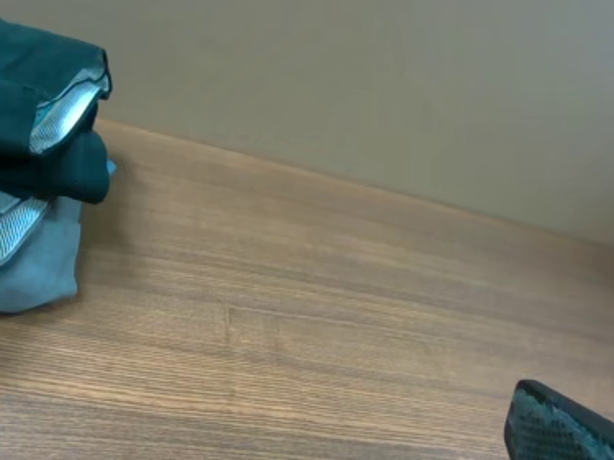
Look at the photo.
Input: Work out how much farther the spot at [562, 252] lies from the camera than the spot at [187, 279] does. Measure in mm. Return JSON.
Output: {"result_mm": 324}
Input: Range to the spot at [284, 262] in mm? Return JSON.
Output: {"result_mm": 464}
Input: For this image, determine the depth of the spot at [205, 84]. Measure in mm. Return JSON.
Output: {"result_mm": 571}
